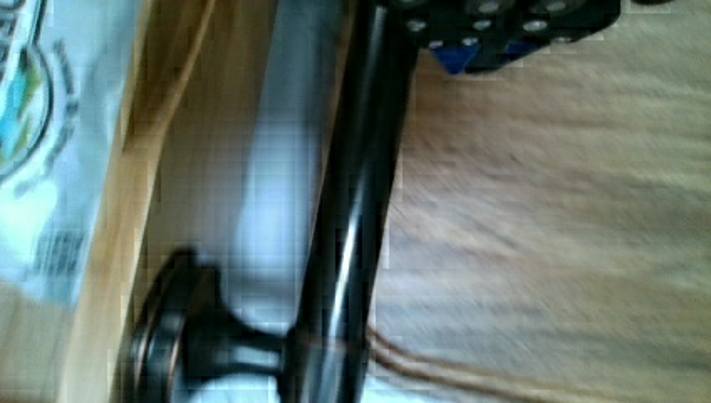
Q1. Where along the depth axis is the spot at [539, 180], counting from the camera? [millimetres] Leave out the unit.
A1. 223

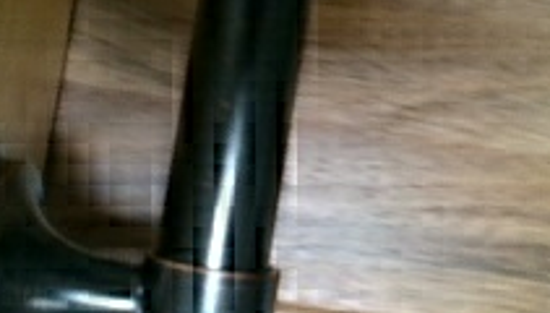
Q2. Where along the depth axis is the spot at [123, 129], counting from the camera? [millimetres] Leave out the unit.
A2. 214

